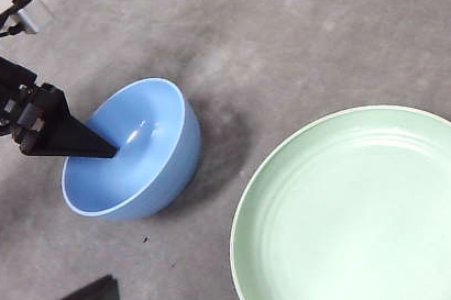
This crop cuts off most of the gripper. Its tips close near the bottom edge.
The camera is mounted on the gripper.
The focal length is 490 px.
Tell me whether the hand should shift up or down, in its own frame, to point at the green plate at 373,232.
Go down.
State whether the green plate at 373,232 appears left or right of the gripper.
Confirmed: right.
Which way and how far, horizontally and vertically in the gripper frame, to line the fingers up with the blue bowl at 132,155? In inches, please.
The gripper should go 6.4 inches to the left and 3.5 inches down.
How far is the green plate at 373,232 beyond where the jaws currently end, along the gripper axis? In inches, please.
That'd be 8.7 inches.
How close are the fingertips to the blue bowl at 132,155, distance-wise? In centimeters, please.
39.9 centimeters in a straight line.
